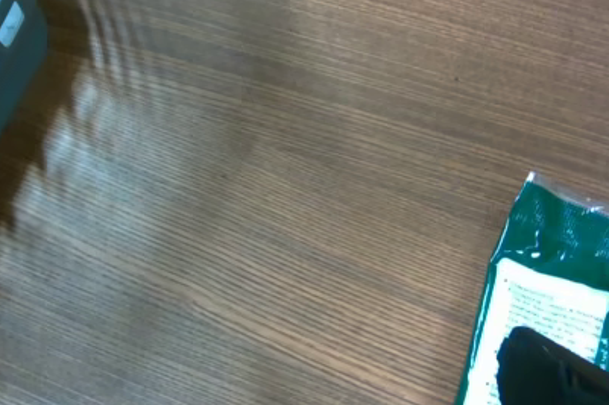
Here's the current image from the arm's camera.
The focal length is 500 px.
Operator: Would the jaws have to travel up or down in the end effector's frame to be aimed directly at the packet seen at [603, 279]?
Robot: down
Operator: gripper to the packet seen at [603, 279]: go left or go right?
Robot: right
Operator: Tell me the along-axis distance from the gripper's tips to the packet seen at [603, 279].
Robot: 4.7 in
